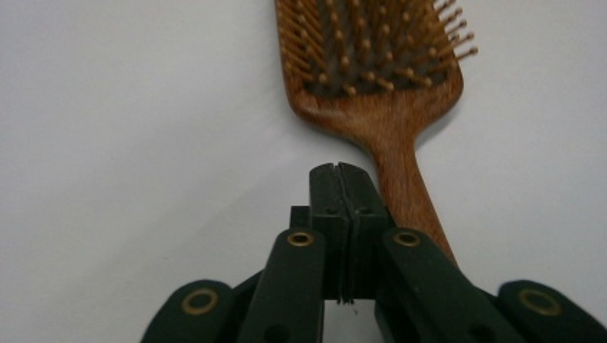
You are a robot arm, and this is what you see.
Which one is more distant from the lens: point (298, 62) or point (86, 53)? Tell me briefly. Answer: Point (86, 53).
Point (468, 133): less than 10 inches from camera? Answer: yes
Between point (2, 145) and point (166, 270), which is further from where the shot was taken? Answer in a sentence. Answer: Point (2, 145) sits farther back.
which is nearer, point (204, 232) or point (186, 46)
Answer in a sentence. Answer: Point (204, 232) is the nearer one.
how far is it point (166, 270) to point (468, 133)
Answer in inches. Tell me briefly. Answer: 5.7 inches or so.
